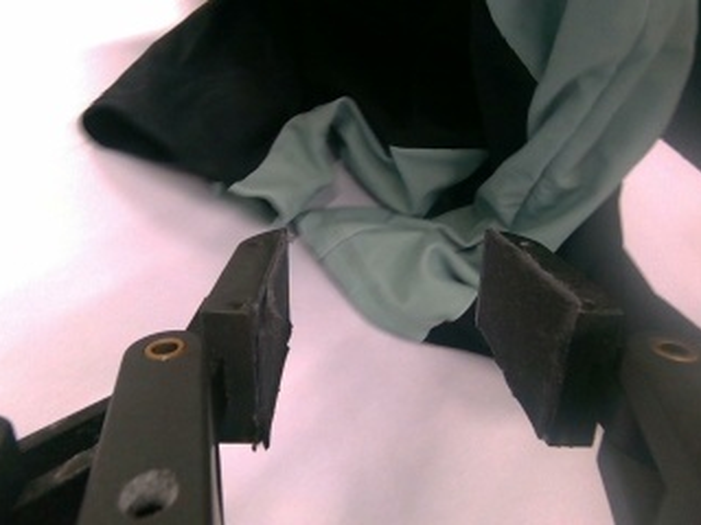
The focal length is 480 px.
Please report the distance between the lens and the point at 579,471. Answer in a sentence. The depth is 8.8 in.
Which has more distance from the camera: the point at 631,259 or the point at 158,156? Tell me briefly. The point at 631,259, by depth.
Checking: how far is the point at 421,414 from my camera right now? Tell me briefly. Close to 8.2 in.
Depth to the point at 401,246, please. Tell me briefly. 9.3 in or so.
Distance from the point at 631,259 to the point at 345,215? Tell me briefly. About 7.8 in, straight-line.
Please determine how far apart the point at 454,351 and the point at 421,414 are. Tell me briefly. 1.5 in or so.
